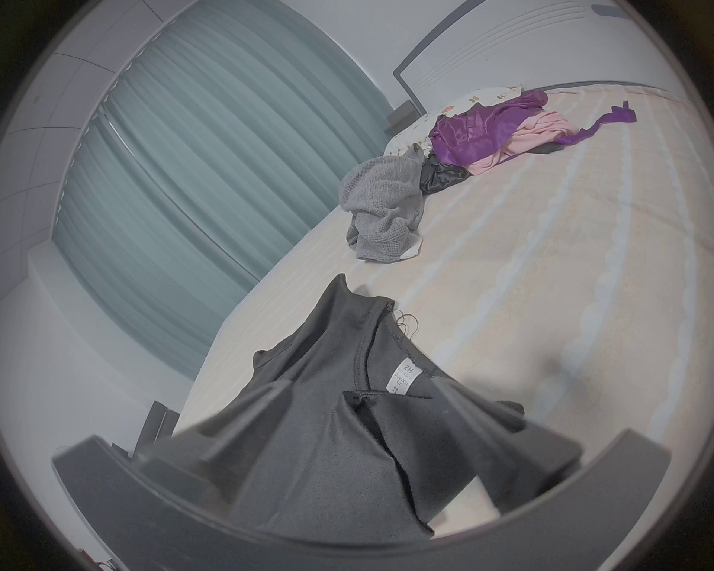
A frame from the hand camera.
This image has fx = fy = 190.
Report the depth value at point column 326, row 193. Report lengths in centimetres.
130.1
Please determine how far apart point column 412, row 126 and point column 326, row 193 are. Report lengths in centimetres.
74.4
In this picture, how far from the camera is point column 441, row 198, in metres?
0.303
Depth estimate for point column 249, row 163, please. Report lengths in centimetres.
107.3
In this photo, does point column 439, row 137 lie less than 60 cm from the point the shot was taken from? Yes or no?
yes
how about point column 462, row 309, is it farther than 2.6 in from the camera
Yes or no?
yes
